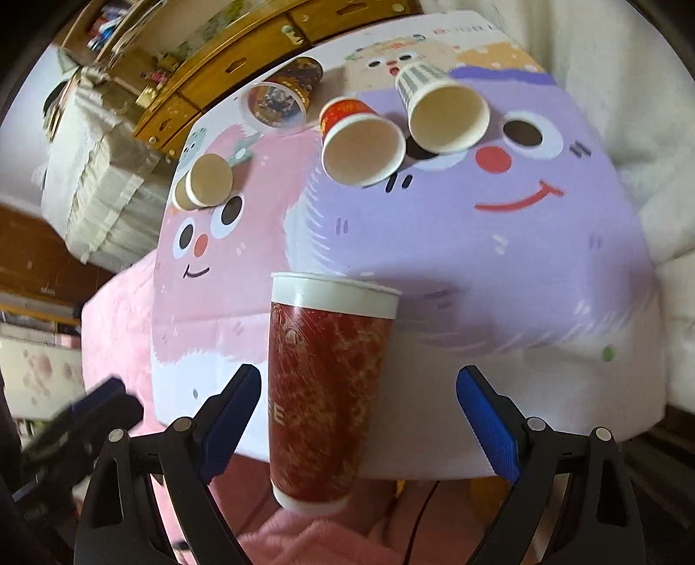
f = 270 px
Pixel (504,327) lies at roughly 187 millimetres from the camera.
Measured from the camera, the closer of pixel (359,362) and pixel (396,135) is pixel (359,362).
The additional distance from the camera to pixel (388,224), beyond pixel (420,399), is 35 millimetres.
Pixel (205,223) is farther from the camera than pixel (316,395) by 206 millimetres.
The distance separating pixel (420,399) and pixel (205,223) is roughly 383 millimetres.
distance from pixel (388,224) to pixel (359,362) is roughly 137 millimetres
